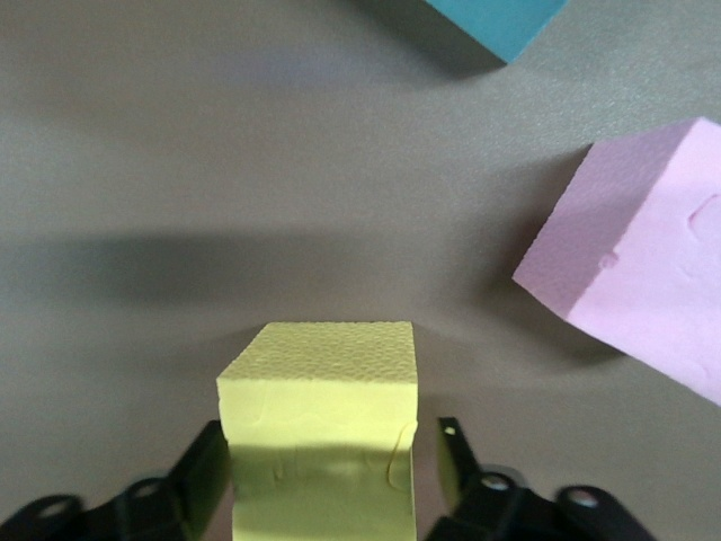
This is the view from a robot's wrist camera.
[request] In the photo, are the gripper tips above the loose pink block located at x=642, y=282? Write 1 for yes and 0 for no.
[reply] 0
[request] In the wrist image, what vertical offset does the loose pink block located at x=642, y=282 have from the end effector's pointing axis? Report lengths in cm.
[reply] up by 6.3
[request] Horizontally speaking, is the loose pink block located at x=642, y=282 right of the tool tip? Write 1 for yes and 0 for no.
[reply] 1
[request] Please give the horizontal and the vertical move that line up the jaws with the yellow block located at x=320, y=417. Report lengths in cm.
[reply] left by 0.2 / up by 2.3
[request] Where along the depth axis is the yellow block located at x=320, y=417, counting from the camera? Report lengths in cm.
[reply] 12.4
